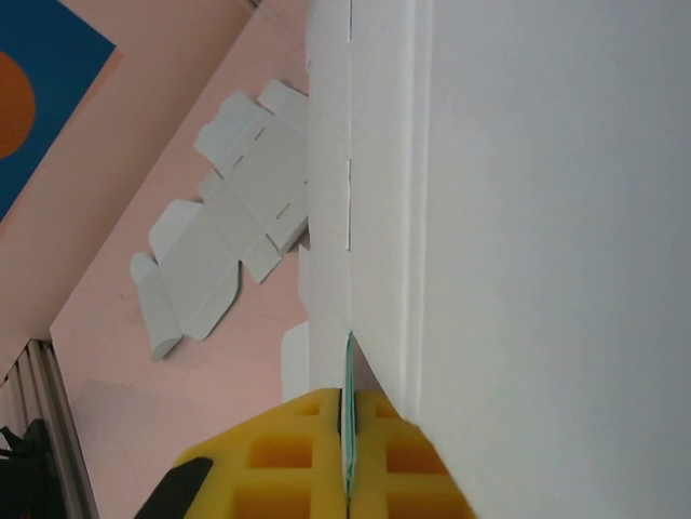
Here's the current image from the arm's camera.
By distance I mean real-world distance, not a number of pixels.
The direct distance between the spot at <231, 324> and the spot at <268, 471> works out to 356 mm.
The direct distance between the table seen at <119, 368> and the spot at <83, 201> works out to 348 mm.
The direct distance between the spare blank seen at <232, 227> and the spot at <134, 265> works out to 184 mm.
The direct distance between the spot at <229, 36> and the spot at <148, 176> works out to 300 mm.
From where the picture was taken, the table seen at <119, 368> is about 497 mm away.
